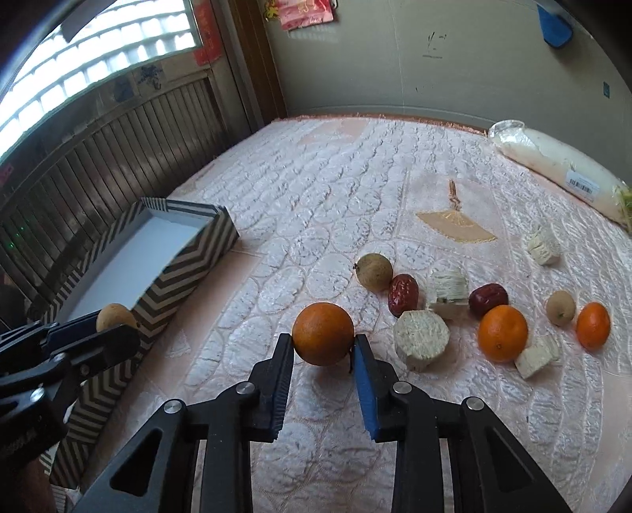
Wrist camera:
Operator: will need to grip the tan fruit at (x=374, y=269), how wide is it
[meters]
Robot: around 0.022 m
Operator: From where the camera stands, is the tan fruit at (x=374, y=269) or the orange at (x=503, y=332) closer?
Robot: the orange
